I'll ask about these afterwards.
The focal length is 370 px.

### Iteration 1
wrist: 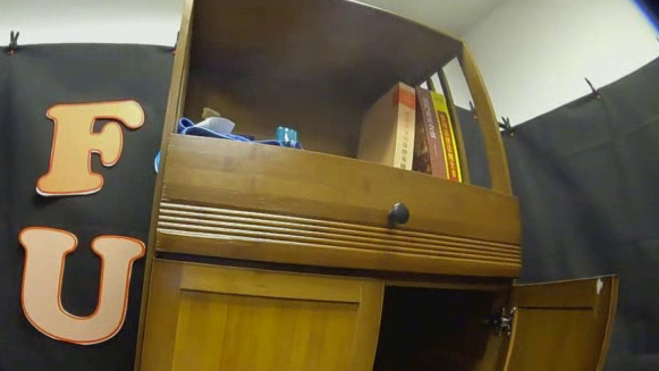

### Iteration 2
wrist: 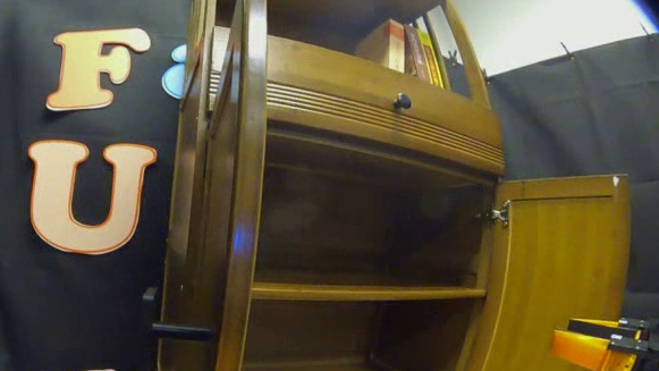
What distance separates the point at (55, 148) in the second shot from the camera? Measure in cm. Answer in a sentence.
The range from the camera to the point at (55, 148) in the second shot is 70.3 centimeters.
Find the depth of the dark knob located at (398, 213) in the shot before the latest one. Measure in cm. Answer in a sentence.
The scene depth at the dark knob located at (398, 213) in the shot before the latest one is 42.8 centimeters.
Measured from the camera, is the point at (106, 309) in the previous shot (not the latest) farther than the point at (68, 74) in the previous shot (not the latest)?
no
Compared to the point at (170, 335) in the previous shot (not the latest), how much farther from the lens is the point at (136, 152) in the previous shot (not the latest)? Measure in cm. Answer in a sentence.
The distance from the camera to the point at (136, 152) in the previous shot (not the latest) exceeds that to the point at (170, 335) in the previous shot (not the latest) by 51.3 centimeters.
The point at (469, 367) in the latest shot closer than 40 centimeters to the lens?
no
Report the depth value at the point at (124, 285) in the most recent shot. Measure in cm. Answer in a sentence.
The point at (124, 285) in the most recent shot lies at roughly 78.0 centimeters from the camera.
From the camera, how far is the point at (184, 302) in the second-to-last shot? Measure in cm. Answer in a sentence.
The depth of the point at (184, 302) in the second-to-last shot is 31.7 centimeters.
